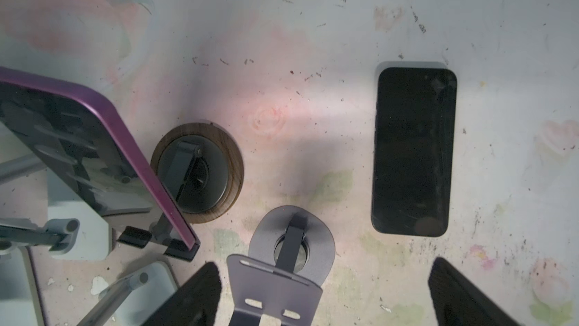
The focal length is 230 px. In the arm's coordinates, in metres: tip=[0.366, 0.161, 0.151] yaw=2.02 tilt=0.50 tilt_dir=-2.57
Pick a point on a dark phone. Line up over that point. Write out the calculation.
Dark phone: pixel (416, 91)
Where the gripper would land: (329, 195)
Gap right in the picture ≈ 0.082 m
Gap up in the picture ≈ 0.095 m
Picture right, in the arm's axes = (cos(yaw), sin(yaw)) = (cos(2.02), sin(2.02)) = (-0.434, 0.901)
Picture up, in the arm's axes = (-sin(yaw), cos(yaw)) = (-0.901, -0.434)
Move = gap right · picture right + gap up · picture up = 0.082 · (-0.434, 0.901) + 0.095 · (-0.901, -0.434) = (-0.121, 0.033) m
Goal = tip + move = (0.366, 0.161) + (-0.121, 0.033) = (0.245, 0.194) m
Length of the move = √((-0.121)² + 0.033²) = 0.125 m
Lined up already (within 0.02 m)? 0.125 ≥ 0.02, so no
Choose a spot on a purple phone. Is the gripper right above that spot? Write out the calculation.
Purple phone: pixel (62, 118)
Where the gripper would land: (329, 195)
Gap right in the picture ≈ -0.120 m
Gap up in the picture ≈ 0.057 m
Picture right, in the arm's axes = (cos(yaw), sin(yaw)) = (cos(2.02), sin(2.02)) = (-0.434, 0.901)
Picture up, in the arm's axes = (-sin(yaw), cos(yaw)) = (-0.901, -0.434)
Move = gap right · picture right + gap up · picture up = -0.120 · (-0.434, 0.901) + 0.057 · (-0.901, -0.434) = (0.001, -0.133) m
Goal = tip + move = (0.366, 0.161) + (0.001, -0.133) = (0.367, 0.028) m
Length of the move = √(0.001² + (-0.133)²) = 0.133 m
Lined up (within 0.02 m)? 0.133 ≥ 0.02, so no
